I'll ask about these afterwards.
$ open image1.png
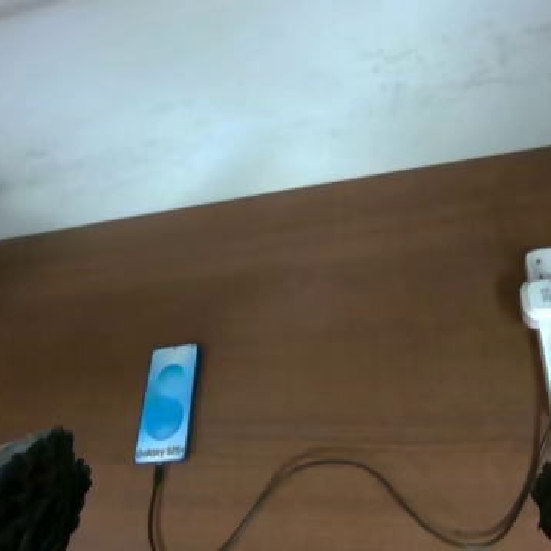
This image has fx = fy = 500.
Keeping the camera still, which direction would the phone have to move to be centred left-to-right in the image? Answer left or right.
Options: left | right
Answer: right
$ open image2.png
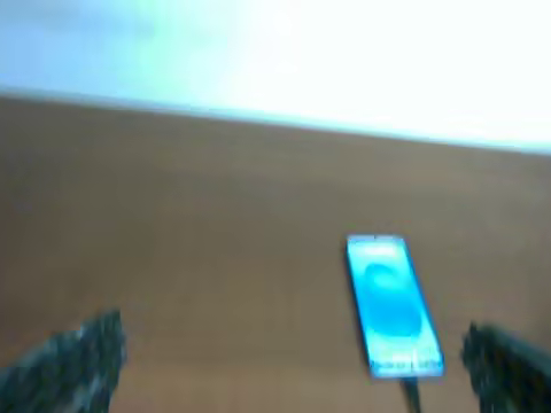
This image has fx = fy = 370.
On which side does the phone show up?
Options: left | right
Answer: right
